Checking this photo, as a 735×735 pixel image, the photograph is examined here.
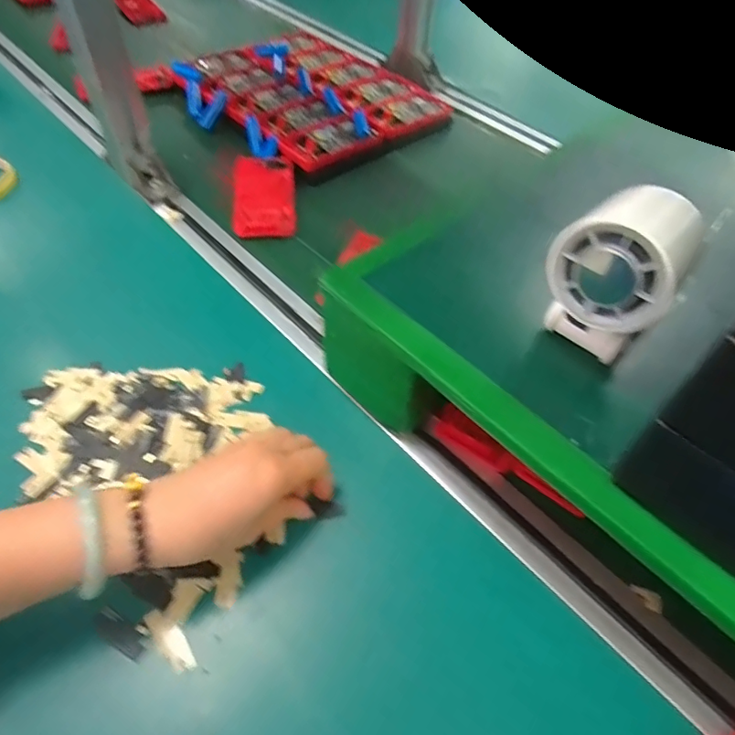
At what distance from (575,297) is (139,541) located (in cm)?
26.7

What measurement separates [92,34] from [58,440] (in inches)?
13.63

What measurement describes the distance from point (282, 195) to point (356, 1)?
85.5 cm

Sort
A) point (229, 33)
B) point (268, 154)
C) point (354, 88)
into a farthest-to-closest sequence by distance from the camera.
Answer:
point (229, 33) → point (354, 88) → point (268, 154)

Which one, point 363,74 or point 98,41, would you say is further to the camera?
point 363,74

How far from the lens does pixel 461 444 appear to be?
39.8 cm

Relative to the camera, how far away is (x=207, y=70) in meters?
0.712

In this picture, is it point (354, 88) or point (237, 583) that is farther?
point (354, 88)

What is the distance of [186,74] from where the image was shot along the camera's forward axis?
0.692m

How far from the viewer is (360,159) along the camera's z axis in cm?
63.0

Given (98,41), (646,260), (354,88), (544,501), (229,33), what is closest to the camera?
(646,260)

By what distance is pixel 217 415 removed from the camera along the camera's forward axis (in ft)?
1.331

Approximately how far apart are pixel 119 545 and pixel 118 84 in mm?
433

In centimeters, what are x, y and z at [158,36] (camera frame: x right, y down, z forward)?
(-33.9, -53.8, 85.2)

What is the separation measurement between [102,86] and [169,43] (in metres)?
0.469

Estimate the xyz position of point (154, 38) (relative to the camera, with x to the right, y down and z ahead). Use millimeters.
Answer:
(-345, -531, 847)

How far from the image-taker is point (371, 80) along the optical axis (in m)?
0.728

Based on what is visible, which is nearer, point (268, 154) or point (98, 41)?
point (98, 41)

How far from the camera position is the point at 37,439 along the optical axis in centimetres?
39.0

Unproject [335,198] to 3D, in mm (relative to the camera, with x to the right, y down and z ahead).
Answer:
(-36, -192, 596)

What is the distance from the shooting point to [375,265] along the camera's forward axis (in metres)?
0.363

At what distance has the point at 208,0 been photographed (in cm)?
94.3

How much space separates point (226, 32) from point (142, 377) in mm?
794
